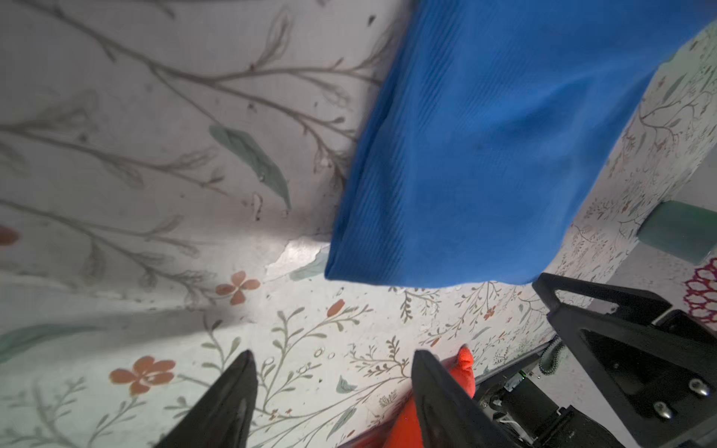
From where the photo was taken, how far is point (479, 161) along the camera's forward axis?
0.10 metres

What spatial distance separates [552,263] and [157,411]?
0.36 m

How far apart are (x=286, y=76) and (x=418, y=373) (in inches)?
3.90

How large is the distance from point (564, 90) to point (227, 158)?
0.437 feet

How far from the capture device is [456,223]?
105 mm

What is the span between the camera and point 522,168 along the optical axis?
0.357 ft

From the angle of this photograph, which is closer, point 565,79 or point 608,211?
point 565,79

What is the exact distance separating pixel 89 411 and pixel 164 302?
5.1 cm

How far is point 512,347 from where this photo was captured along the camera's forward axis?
371mm

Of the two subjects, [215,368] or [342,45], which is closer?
[342,45]

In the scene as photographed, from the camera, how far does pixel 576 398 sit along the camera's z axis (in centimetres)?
58.1

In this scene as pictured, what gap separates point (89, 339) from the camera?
8.1cm

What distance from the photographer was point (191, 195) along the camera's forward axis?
7.6 cm

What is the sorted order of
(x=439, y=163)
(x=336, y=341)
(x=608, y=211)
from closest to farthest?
1. (x=439, y=163)
2. (x=336, y=341)
3. (x=608, y=211)

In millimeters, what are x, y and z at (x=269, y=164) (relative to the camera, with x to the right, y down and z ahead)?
(-23, -18, 83)

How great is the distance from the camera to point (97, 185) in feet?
0.21

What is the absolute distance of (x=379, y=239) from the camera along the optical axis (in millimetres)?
95

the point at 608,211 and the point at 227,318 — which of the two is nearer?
the point at 227,318

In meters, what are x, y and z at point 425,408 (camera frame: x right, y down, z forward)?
(0.029, 0.058, 0.084)

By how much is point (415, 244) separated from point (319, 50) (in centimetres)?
7.1

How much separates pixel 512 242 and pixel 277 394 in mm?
145

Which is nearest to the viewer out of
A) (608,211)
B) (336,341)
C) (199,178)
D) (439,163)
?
(199,178)

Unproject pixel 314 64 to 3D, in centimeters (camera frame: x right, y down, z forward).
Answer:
(-0.7, -4.5, 7.6)
